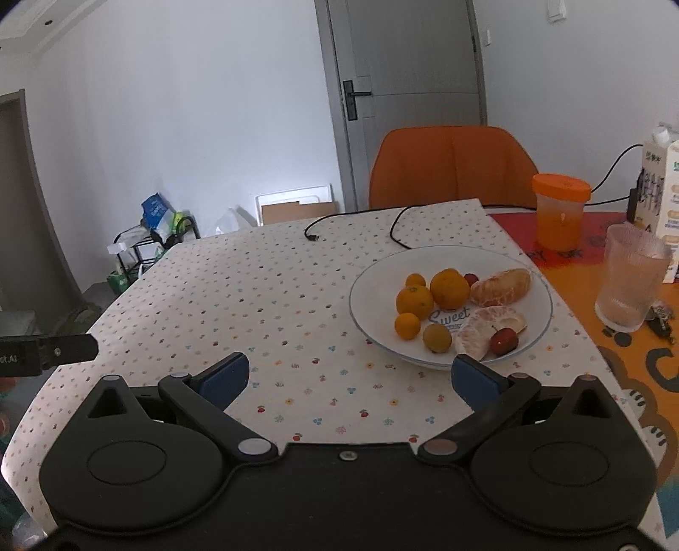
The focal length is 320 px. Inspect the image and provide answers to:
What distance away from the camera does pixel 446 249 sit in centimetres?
38.3

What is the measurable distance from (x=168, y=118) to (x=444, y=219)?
1881mm

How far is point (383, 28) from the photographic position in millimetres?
1302

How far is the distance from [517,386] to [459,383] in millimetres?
38

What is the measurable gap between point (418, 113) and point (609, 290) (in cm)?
159.4

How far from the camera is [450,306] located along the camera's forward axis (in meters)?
0.31

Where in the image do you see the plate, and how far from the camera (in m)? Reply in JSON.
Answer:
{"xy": [374, 293], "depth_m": 0.341}

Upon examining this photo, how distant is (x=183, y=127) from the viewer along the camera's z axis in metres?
1.60

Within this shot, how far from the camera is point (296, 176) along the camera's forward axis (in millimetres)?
1771

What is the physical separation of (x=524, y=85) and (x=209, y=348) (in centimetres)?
147.4

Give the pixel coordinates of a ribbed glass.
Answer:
(632, 280)

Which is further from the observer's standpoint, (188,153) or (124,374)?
(188,153)

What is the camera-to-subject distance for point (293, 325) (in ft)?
1.15

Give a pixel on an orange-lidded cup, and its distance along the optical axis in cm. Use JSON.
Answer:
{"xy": [560, 212], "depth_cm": 38.8}

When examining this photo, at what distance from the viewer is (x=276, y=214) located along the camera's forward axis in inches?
71.11

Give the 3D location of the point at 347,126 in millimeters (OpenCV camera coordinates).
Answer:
(-11, -851, 1600)

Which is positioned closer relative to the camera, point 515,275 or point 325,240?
point 515,275

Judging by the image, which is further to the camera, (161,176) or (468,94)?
(161,176)

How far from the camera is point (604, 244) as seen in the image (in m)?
0.42

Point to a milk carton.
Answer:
(662, 191)

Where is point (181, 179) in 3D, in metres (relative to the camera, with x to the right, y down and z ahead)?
(-1.082, -0.651, 1.768)
